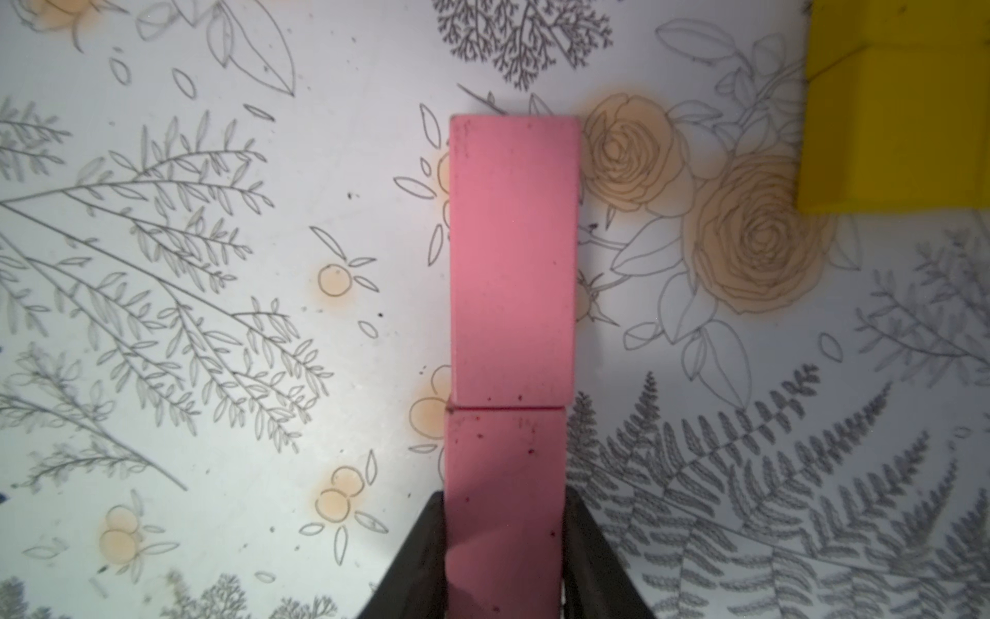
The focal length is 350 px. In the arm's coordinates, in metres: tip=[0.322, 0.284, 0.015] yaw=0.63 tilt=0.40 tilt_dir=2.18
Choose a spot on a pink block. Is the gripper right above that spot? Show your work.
Pink block: pixel (510, 381)
Going straight down, the gripper lands at: (502, 510)
Gap right in the image ≈ 0.002 m
Gap up in the image ≈ 0.036 m
Image right, in the arm's axes = (cos(yaw), sin(yaw)) = (cos(0.63), sin(0.63)) = (0.808, 0.589)
Image up, in the arm's axes = (-sin(yaw), cos(yaw)) = (-0.589, 0.808)
Move = gap right · image right + gap up · image up = 0.002 · (0.808, 0.589) + 0.036 · (-0.589, 0.808) = (-0.020, 0.030) m
Goal = tip + move = (0.322, 0.284) + (-0.020, 0.030) = (0.302, 0.314) m
Distance to move = √((-0.020)² + 0.030²) = 0.036 m
Lined up (within 0.02 m)? 0.036 ≥ 0.02, so no
